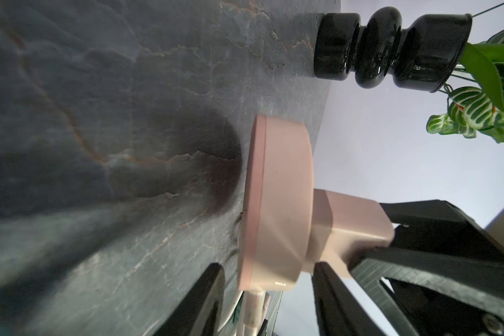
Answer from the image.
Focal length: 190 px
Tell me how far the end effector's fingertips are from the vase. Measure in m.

0.306 meters

